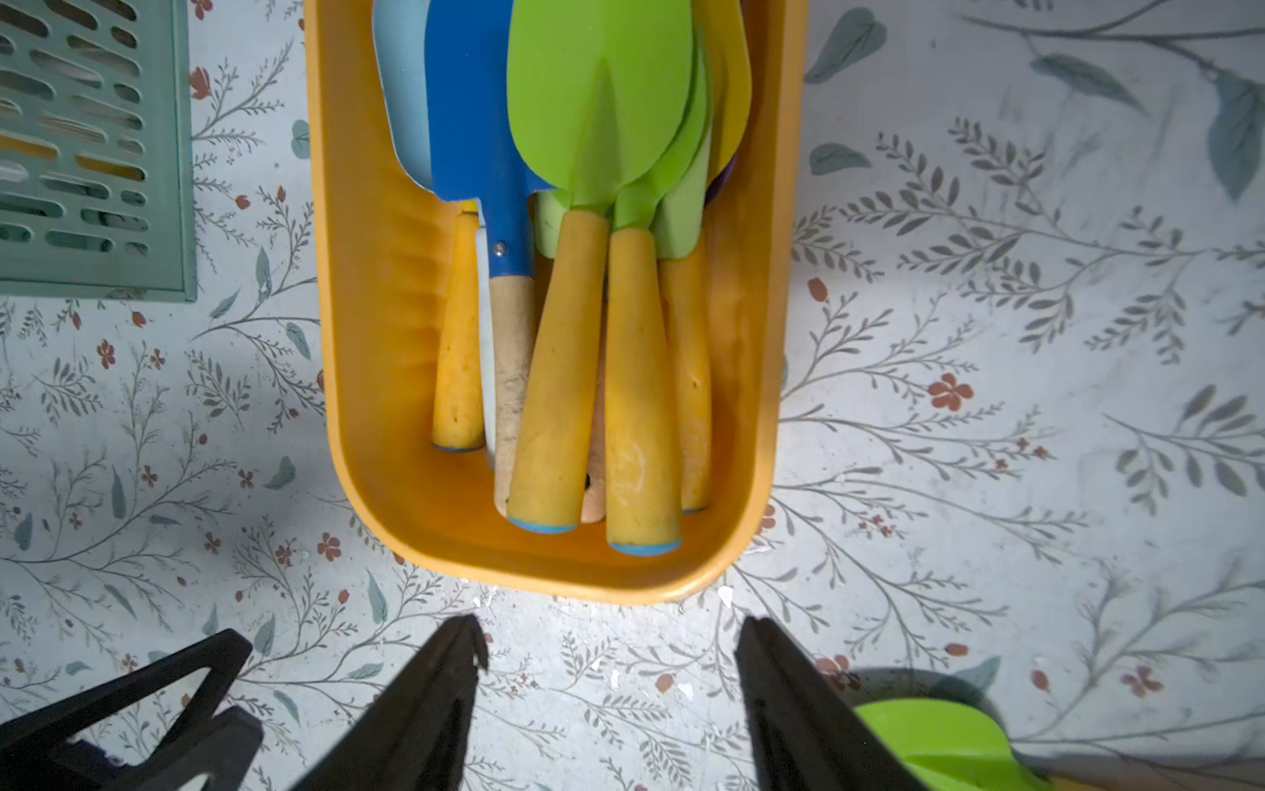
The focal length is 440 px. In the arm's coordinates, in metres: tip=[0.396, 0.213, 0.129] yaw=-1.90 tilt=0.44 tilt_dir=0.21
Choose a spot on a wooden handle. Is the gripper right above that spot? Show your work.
Wooden handle: at (643, 446)
Spot straight below the gripper: (649, 549)
Error right in the picture ≈ -0.004 m
Error up in the picture ≈ 0.029 m
Picture right, in the arm's axes = (cos(yaw), sin(yaw)) = (cos(-1.90), sin(-1.90)) = (-0.323, -0.946)
Picture up, in the arm's axes = (-sin(yaw), cos(yaw)) = (0.946, -0.323)
Move = error right × picture right + error up × picture up = -0.004 × (-0.323, -0.946) + 0.029 × (0.946, -0.323) = (0.029, -0.006) m
Target = tip + move = (0.396, 0.213) + (0.029, -0.006) = (0.425, 0.207) m
Length of the move = √(0.029² + (-0.006)²) = 0.030 m
Lined up (within 0.02 m)? 0.030 ≥ 0.02, so no
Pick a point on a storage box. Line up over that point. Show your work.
Storage box: at (419, 492)
Spot straight below the gripper: (649, 549)
Error right in the picture ≈ -0.107 m
Error up in the picture ≈ 0.000 m
Picture right, in the arm's axes = (cos(yaw), sin(yaw)) = (cos(-1.90), sin(-1.90)) = (-0.323, -0.946)
Picture up, in the arm's axes = (-sin(yaw), cos(yaw)) = (0.946, -0.323)
Move = error right × picture right + error up × picture up = -0.107 × (-0.323, -0.946) + 0.000 × (0.946, -0.323) = (0.035, 0.101) m
Target = tip + move = (0.396, 0.213) + (0.035, 0.101) = (0.431, 0.314) m
Length of the move = √(0.035² + 0.101²) = 0.107 m
Lined up already (within 0.02 m)? 0.107 ≥ 0.02, so no
